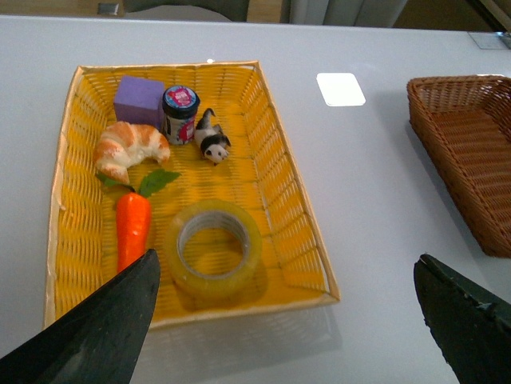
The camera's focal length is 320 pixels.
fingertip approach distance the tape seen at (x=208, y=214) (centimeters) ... 23.7
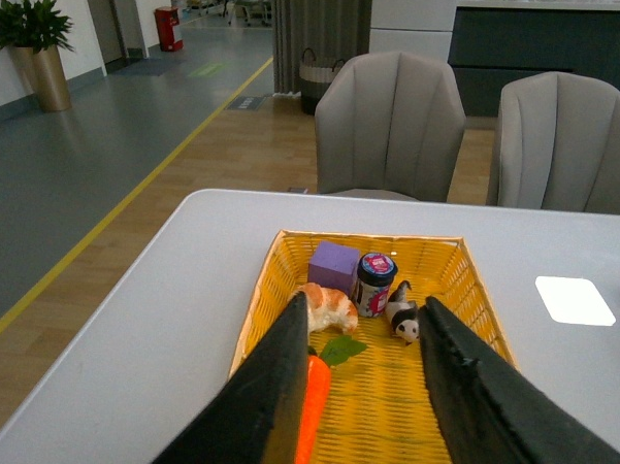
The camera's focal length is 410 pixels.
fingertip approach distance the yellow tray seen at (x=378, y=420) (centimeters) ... 18.4
